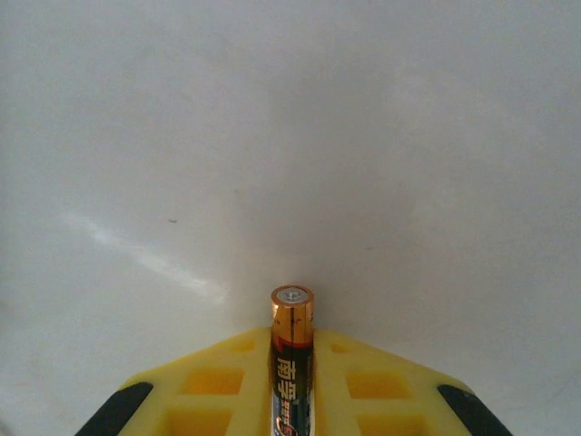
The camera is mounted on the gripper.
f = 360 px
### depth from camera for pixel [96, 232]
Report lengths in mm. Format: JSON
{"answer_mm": 96}

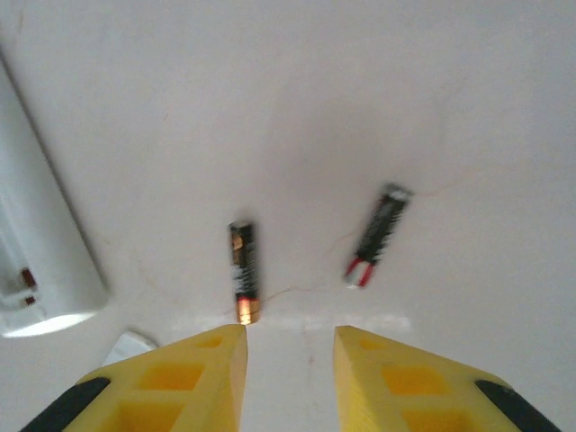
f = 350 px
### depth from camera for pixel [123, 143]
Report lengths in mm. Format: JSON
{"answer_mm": 148}

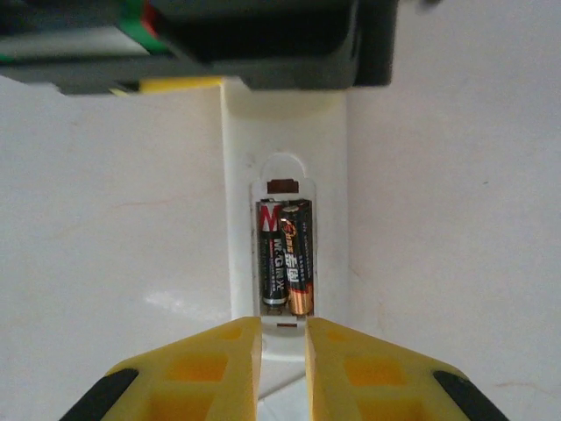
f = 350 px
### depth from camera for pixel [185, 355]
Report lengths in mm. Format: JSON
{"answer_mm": 70}

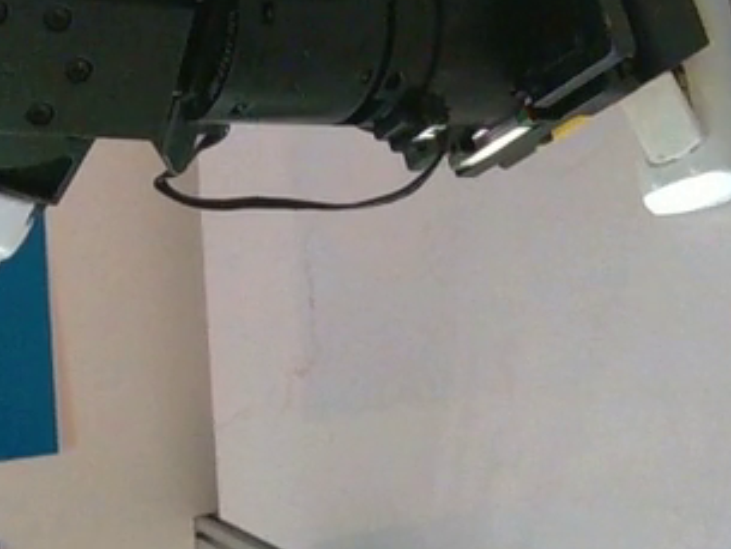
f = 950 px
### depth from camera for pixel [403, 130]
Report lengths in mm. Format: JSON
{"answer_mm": 289}

